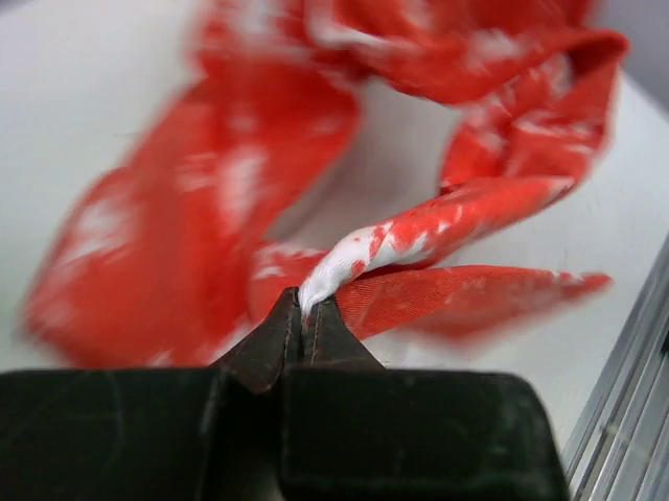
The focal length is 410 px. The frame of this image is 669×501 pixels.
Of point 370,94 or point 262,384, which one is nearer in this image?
point 262,384

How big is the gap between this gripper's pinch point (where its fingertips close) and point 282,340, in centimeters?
5.5

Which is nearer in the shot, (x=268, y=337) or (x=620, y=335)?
(x=268, y=337)

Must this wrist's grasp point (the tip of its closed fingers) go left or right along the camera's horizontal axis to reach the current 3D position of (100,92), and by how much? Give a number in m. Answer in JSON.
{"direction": "left", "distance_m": 0.209}

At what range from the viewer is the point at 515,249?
457 millimetres

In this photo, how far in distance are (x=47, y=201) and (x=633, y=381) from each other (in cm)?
61.8

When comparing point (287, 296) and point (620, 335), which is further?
point (620, 335)

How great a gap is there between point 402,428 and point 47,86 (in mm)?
466

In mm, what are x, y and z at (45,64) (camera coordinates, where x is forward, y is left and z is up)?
(380, 264, 179)

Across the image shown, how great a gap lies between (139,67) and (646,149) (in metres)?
0.65

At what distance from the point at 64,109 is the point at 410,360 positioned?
39.8cm

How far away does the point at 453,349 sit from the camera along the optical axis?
40.4 centimetres

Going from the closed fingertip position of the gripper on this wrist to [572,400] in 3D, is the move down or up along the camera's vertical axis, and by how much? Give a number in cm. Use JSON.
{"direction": "down", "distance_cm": 13.6}

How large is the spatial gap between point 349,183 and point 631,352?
374 mm

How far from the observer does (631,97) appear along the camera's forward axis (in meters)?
0.58

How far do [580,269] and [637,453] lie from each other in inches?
7.84

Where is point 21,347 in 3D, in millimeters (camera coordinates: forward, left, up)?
(314, 236, -72)

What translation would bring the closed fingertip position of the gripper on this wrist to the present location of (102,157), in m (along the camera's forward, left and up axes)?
(0.220, 0.198, 0.105)

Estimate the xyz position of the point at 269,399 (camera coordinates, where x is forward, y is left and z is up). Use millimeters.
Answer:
(53, 7, -19)

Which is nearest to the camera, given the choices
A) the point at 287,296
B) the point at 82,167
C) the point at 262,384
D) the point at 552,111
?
the point at 262,384

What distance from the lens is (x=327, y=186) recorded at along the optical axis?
0.42m

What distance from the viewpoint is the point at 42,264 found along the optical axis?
332mm

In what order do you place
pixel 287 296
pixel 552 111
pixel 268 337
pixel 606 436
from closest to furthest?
pixel 268 337
pixel 287 296
pixel 552 111
pixel 606 436

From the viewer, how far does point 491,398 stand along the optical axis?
0.106 ft

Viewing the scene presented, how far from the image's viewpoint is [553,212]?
1.596 feet

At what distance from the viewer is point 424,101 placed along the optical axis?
482 millimetres

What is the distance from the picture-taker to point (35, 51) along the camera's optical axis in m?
0.38
